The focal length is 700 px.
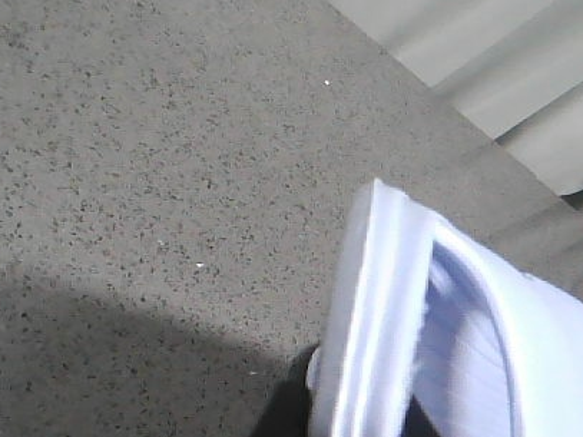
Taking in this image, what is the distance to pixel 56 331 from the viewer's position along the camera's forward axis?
292 millimetres

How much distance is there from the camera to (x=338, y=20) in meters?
0.618

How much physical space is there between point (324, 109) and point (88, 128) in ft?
0.734

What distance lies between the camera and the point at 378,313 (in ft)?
0.333

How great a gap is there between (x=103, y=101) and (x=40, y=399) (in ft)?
0.516

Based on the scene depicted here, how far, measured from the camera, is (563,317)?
6.42 inches

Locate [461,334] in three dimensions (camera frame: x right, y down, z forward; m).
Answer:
(0.043, 0.029, 0.174)

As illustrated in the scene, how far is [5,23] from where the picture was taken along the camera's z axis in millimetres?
342

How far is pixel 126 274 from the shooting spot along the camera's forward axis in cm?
32.9

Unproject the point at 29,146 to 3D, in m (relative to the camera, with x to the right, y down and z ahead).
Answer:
(-0.114, -0.031, 0.321)

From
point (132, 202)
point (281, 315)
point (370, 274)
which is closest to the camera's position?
point (370, 274)

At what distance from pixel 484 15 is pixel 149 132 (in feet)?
1.304

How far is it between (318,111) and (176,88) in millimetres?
141

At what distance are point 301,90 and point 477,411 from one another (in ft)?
1.234

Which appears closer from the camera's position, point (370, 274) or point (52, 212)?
point (370, 274)

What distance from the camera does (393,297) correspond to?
10.4cm

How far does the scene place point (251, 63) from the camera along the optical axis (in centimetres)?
48.4

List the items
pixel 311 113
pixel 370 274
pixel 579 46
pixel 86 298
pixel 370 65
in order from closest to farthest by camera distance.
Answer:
1. pixel 370 274
2. pixel 86 298
3. pixel 311 113
4. pixel 370 65
5. pixel 579 46

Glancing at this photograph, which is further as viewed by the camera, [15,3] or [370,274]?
[15,3]

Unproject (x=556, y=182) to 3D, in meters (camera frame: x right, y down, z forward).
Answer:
(0.337, -0.046, 0.880)

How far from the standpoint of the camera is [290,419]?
97 mm

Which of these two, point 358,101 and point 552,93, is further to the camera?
point 552,93

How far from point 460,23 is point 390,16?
0.067m
